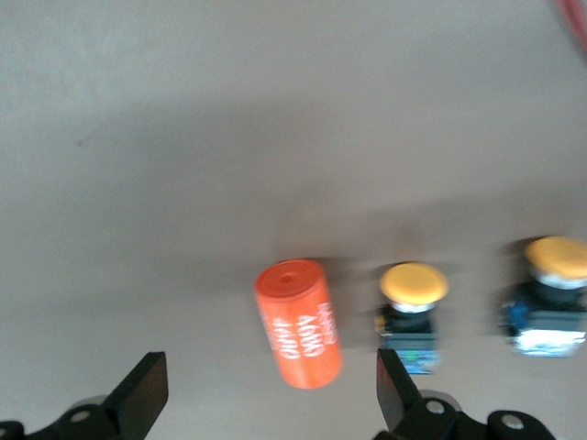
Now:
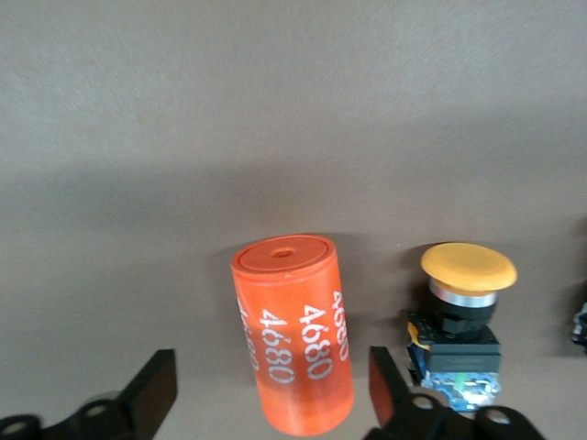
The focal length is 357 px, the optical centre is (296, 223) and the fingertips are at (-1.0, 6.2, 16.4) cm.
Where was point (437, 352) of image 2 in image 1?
[393, 338]
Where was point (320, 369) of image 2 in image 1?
[315, 350]
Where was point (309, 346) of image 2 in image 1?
[307, 337]
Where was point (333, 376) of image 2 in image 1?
[325, 353]
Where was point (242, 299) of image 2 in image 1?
[262, 309]
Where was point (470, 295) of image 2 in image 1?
[412, 305]
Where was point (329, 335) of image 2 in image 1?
[321, 330]
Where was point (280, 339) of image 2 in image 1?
[287, 334]
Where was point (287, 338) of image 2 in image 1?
[292, 333]
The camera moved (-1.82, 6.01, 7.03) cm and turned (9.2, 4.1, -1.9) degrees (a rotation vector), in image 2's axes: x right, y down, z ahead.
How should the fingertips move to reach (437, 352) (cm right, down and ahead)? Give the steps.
In image 1: (393, 338)
Lens distortion: small
With the camera's turn undone = (393, 338) rotated by (-9.2, -4.1, 1.9) degrees = (367, 406)
Shift in x = 367 - 437 = -70 px
Pixels from centre = 367 - 296 = 71 px
Depth = (focal length * move right - pixels from centre * move ahead) / shift = (357 * (-1.82) - 71 * 7.03) / (-70) = (-649.74 - 499.13) / (-70) = -1148.87 / (-70) = 16.4 cm
Right of the camera = (x - centre x) * depth / focal length = (437 - 296) * 16.4 / 357 = 6.5 cm
Down from the camera = (y - centre y) * depth / focal length = (352 - 223) * 16.4 / 357 = 5.9 cm
From the fingertips = (right, down, depth) - fingertips = (6.5, 5.9, 16.4) - (-1.0, 6.2, 16.4) = (7.5, -0.3, 0.0) cm
Between the fingers? no
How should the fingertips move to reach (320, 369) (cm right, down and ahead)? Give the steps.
In image 1: (315, 350)
Lens distortion: small
With the camera's turn undone = (315, 350) rotated by (-9.2, -4.1, 1.9) degrees = (284, 419)
Shift in y = 419 - 369 = 50 px
Pixels from centre = 419 - 223 = 196 px
Depth = (focal length * move down - pixels from centre * move ahead) / shift = (357 * 6.01 - 196 * 7.03) / 50 = (2145.57 - 1377.88) / 50 = 767.69 / 50 = 15.4 cm
Right of the camera = (x - centre x) * depth / focal length = (320 - 296) * 15.4 / 357 = 1.0 cm
Down from the camera = (y - centre y) * depth / focal length = (369 - 223) * 15.4 / 357 = 6.3 cm
From the fingertips = (right, down, depth) - fingertips = (1.0, 6.3, 15.4) - (-1.0, 6.2, 16.4) = (2.0, 0.1, -1.0) cm
Between the fingers? maybe
